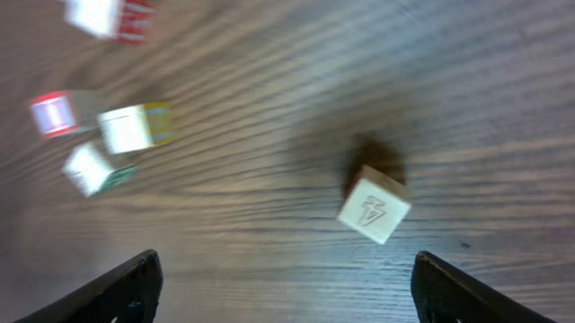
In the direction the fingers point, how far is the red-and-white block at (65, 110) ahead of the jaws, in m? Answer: 0.131 m.
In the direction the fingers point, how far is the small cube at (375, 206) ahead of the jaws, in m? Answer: 0.062 m.
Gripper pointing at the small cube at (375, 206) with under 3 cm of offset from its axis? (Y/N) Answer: N.
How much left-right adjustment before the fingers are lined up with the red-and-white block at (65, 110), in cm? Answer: 15.9 cm to the left.
